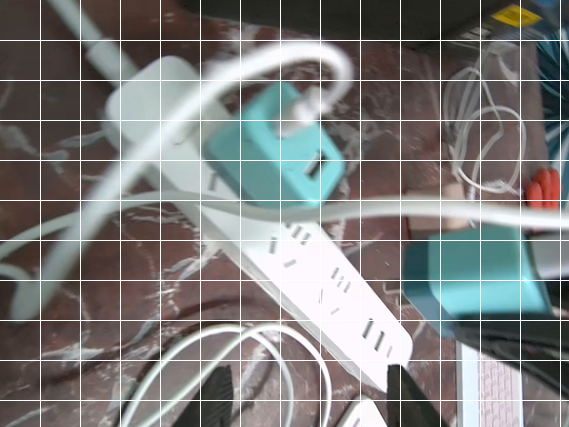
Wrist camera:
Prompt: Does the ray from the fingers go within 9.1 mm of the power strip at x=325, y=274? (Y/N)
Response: N

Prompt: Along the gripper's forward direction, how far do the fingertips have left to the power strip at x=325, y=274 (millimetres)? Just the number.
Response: 73

